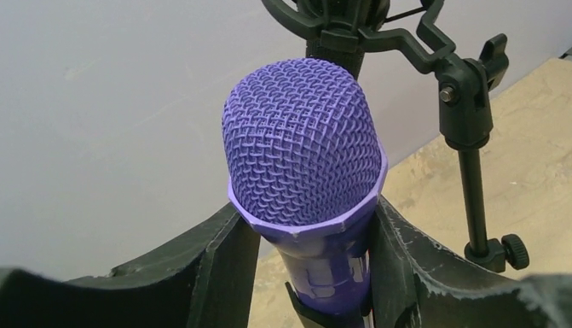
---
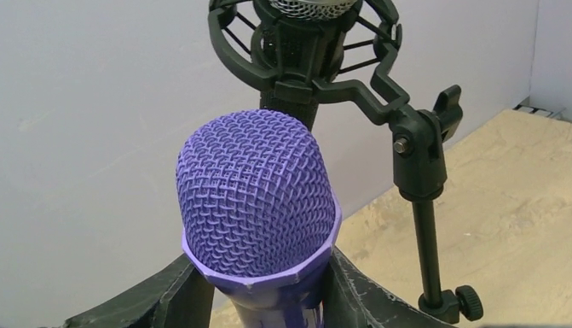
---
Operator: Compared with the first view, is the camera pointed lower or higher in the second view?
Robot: Higher
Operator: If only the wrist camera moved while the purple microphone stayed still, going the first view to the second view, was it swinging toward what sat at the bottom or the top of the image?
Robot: The top
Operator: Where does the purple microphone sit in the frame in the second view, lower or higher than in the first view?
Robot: Lower
